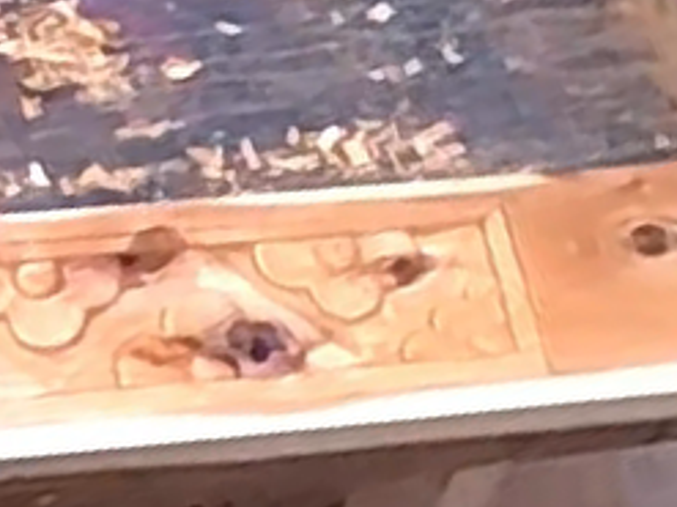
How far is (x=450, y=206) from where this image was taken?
0.673 meters

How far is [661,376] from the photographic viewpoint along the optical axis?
649 millimetres

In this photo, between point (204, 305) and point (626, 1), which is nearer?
point (204, 305)

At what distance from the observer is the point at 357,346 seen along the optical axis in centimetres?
63.7

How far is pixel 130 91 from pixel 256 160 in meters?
0.061

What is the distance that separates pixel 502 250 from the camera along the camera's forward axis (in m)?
0.665

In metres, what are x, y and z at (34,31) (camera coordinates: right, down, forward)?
(-0.128, -0.094, 0.728)

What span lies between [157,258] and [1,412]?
3.35 inches

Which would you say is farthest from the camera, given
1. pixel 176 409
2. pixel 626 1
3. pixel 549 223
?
pixel 626 1

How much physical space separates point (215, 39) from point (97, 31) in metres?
0.050

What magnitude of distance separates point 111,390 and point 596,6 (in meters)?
0.301

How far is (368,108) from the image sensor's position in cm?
73.2

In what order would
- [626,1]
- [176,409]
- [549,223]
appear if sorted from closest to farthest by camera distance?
[176,409] → [549,223] → [626,1]

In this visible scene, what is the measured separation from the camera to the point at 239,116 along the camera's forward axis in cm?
72.0

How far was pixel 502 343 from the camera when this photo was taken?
645 millimetres

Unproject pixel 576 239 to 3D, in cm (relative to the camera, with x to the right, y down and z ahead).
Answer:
(8.9, -0.5, 67.4)

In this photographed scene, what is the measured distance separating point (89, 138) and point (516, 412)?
20.4 centimetres

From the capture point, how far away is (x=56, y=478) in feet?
2.017

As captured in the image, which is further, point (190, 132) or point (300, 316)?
point (190, 132)

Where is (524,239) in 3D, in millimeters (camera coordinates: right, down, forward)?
(69, -5, 668)

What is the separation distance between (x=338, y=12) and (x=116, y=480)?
24.5 centimetres

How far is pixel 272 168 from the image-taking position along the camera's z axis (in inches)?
27.83

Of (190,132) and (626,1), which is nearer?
(190,132)
